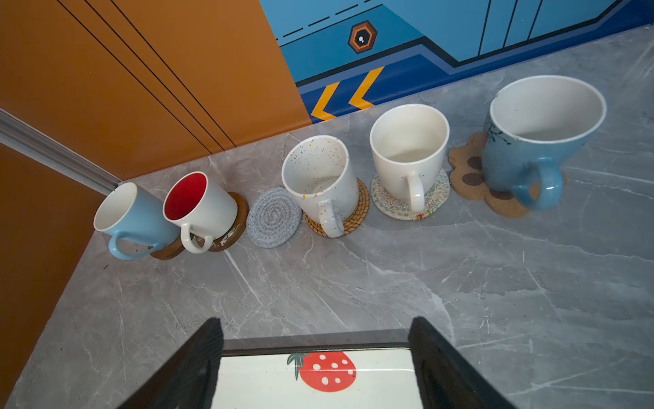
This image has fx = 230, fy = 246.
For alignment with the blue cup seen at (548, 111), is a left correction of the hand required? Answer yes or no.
No
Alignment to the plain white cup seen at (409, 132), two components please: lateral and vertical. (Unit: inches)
4.7 inches right / 1.0 inches up
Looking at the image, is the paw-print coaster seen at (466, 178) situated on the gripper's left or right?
Right
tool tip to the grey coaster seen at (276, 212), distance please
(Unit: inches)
Around 12.3 inches
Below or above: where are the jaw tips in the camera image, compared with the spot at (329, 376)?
Above
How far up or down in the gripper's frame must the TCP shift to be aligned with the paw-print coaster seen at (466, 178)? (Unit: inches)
1.2 inches down
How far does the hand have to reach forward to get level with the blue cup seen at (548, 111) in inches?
Around 7.2 inches
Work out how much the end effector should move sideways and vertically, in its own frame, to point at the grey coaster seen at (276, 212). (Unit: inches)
2.8 inches left / 4.4 inches down
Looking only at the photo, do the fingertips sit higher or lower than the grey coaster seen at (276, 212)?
Lower
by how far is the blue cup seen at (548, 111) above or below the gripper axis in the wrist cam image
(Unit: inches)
2.2 inches up
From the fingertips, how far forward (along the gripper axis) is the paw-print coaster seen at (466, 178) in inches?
Around 8.9 inches
